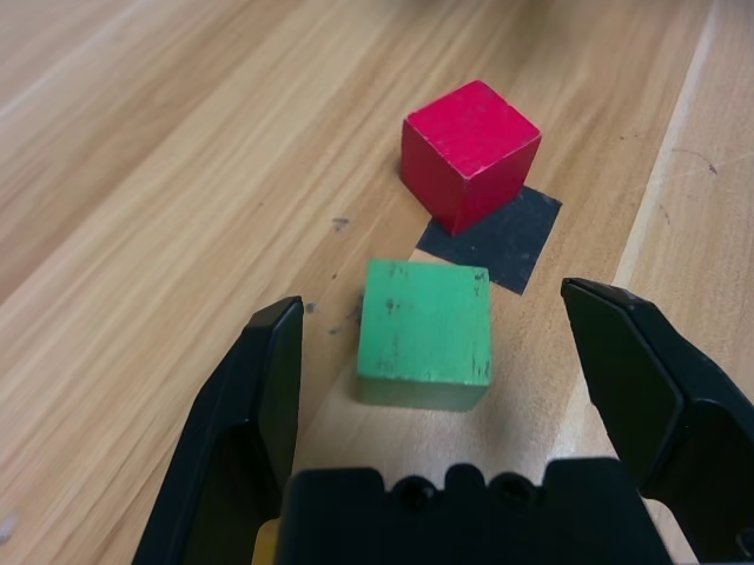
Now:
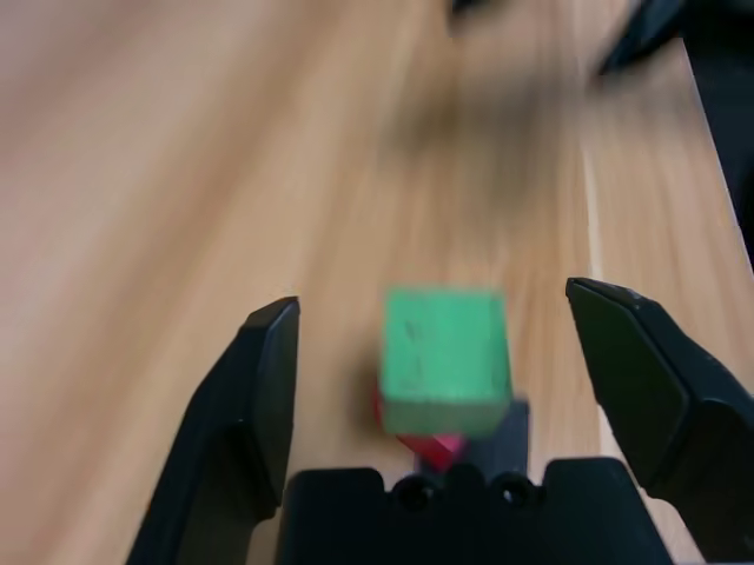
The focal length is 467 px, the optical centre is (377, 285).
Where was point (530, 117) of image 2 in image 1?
out of view
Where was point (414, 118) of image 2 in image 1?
out of view
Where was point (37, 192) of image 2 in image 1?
out of view
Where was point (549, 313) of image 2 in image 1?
[610, 146]
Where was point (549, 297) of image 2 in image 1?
[616, 132]
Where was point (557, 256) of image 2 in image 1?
[640, 97]
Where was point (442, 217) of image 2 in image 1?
[524, 37]
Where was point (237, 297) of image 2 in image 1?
[295, 65]
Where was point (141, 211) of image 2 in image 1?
out of view
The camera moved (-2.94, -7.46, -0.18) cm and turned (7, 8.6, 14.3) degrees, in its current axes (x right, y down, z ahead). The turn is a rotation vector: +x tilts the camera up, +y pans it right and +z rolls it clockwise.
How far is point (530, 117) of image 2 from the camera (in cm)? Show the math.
Match in image 1: out of view, so can't triangulate
Depth ≈ 32.6 cm
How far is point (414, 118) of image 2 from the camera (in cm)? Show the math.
Match in image 1: out of view, so can't triangulate
Depth ≈ 32.5 cm
